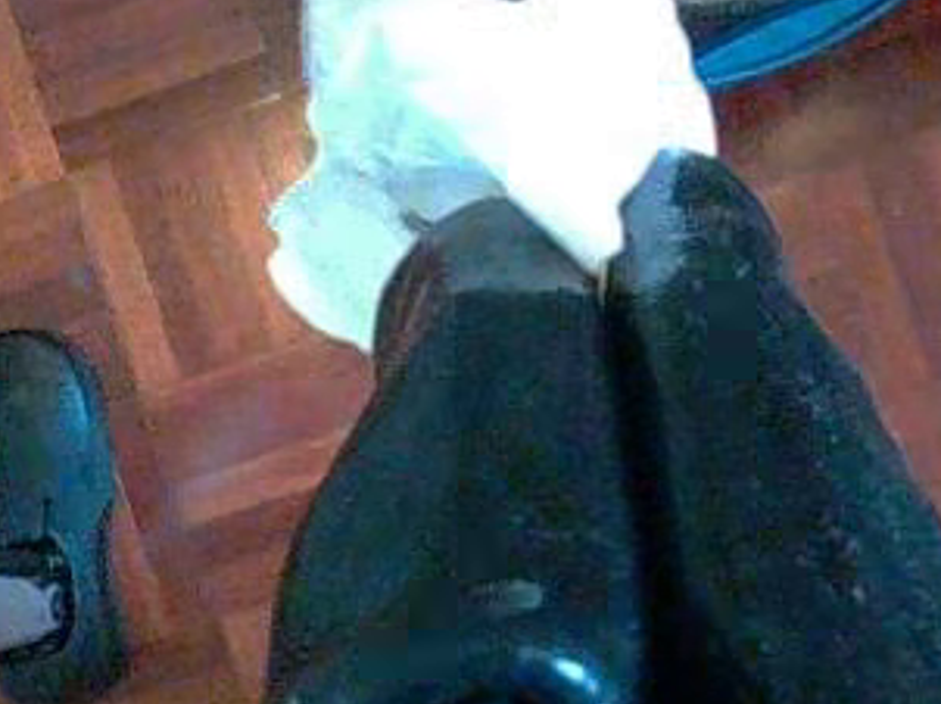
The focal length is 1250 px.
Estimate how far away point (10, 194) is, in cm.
66.2
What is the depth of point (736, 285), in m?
0.071
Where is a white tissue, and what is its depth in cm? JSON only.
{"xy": [456, 95], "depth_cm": 8.2}
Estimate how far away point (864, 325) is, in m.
0.637
